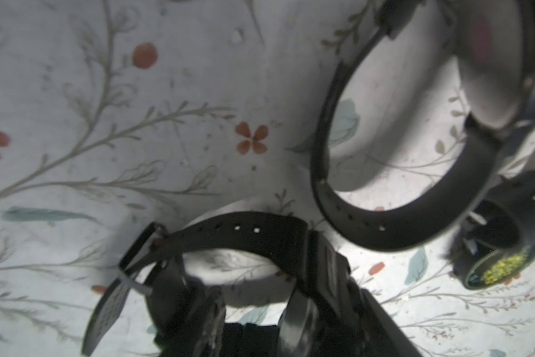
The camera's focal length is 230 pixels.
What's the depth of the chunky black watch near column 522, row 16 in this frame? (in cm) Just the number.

4.2

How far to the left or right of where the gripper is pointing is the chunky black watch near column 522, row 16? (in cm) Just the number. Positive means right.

+4.4

